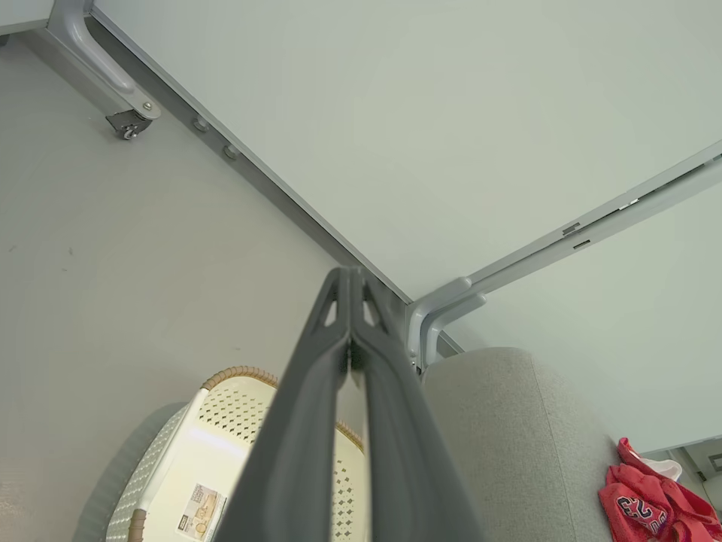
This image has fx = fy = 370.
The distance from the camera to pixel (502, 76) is 25 inches.
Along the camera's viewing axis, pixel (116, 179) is 23 inches out.
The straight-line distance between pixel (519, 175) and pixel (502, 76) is 8 inches.
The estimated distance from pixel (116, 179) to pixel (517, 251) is 32 inches.
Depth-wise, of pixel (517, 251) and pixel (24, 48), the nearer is pixel (24, 48).
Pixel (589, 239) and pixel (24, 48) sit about 45 inches from each other.
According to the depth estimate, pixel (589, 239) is 32 inches from the camera.
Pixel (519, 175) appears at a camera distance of 29 inches.
